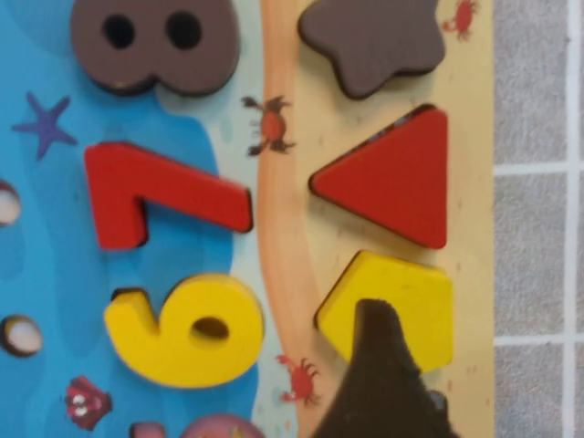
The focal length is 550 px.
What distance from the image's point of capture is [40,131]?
15.1cm

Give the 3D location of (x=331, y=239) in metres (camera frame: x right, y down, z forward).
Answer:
(0.011, 0.004, 0.153)

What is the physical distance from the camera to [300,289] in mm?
156

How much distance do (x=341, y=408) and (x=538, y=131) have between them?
4.73 inches

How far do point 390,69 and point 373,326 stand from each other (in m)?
0.072

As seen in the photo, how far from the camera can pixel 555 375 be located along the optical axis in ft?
0.562

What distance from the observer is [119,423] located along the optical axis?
16.6 cm

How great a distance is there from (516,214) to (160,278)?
0.105m

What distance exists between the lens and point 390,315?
0.340 ft

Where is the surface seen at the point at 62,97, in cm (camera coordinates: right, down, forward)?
(-6.1, -3.4, 14.9)

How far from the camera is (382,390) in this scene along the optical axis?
0.251ft

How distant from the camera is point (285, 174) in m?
0.150

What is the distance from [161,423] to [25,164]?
0.084 meters

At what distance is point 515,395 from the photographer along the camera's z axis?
17.2 cm

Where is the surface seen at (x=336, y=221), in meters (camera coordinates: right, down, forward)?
(0.012, -0.001, 0.152)

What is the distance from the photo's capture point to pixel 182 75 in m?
0.139

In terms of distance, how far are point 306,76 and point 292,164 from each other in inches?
0.92

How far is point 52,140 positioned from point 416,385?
0.119m
